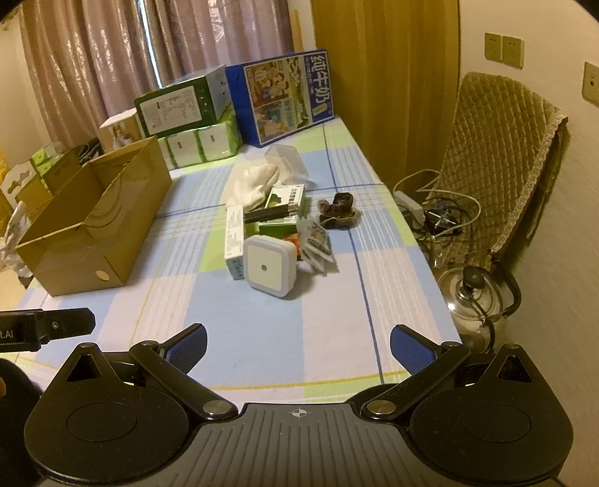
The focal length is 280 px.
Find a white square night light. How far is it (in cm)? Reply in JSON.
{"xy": [268, 268], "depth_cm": 32.7}
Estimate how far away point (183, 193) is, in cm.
57.6
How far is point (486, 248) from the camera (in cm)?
69.6
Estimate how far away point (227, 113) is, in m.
0.672
